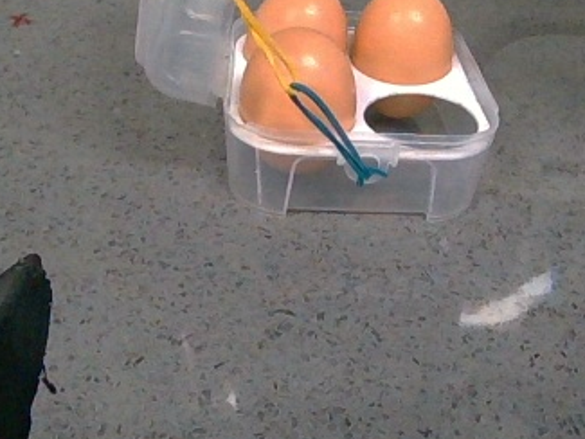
**From the tips of the fingers, how far is it to the top egg near (305,2), in centimetres?**
19.7 centimeters

